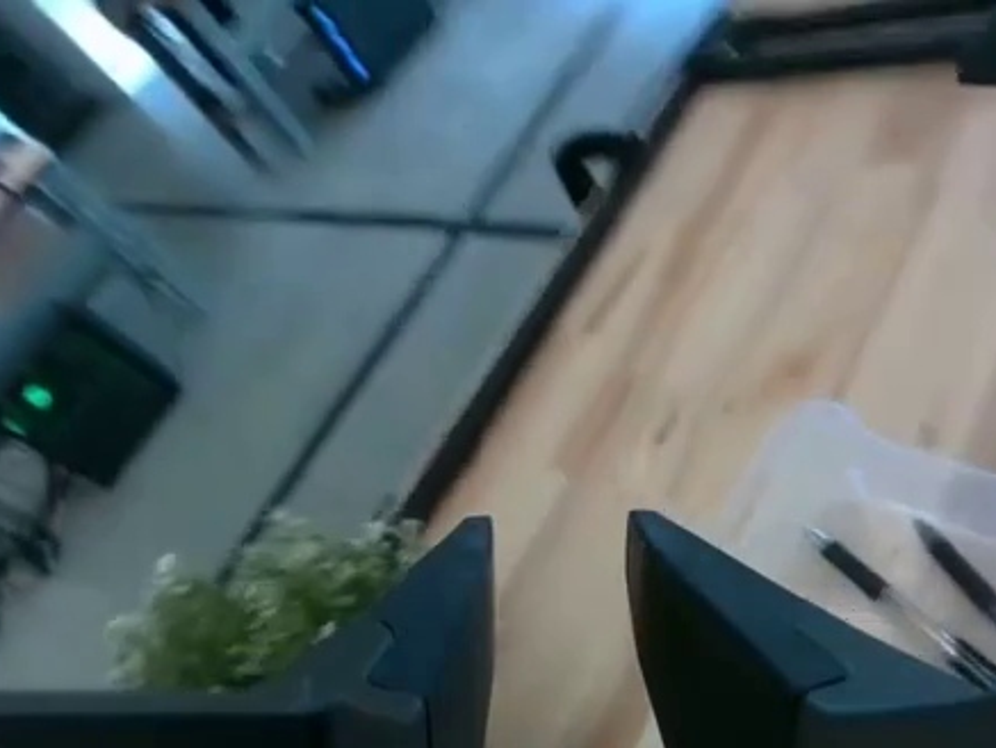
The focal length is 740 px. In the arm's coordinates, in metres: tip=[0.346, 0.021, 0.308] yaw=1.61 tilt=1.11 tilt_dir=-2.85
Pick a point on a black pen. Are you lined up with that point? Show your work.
Black pen: at (974, 584)
Spot straight below the gripper: below the picture
Gap right in the picture ≈ 0.097 m
Gap up in the picture ≈ 0.112 m
Picture right, in the arm's axes = (cos(yaw), sin(yaw)) = (cos(1.61), sin(1.61)) = (-0.039, 0.999)
Picture up, in the arm's axes = (-sin(yaw), cos(yaw)) = (-0.999, -0.039)
Move = gap right × picture right + gap up × picture up = 0.097 × (-0.039, 0.999) + 0.112 × (-0.999, -0.039) = (-0.116, 0.093) m
Target = tip + move = (0.346, 0.021) + (-0.116, 0.093) = (0.230, 0.114) m
Length of the move = √((-0.116)² + 0.093²) = 0.149 m
Lined up (within 0.02 m)? 0.149 ≥ 0.02, so no
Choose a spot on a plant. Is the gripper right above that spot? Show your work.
Plant: at (215, 635)
Spot straight below the gripper: below the picture
Gap right in the picture ≈ -0.206 m
Gap up in the picture ≈ 0.076 m
Picture right, in the arm's axes = (cos(yaw), sin(yaw)) = (cos(1.61), sin(1.61)) = (-0.039, 0.999)
Picture up, in the arm's axes = (-sin(yaw), cos(yaw)) = (-0.999, -0.039)
Move = gap right × picture right + gap up × picture up = -0.206 × (-0.039, 0.999) + 0.076 × (-0.999, -0.039) = (-0.068, -0.209) m
Target = tip + move = (0.346, 0.021) + (-0.068, -0.209) = (0.278, -0.188) m
Length of the move = √((-0.068)² + (-0.209)²) = 0.220 m
Lined up (within 0.02 m)? 0.220 ≥ 0.02, so no
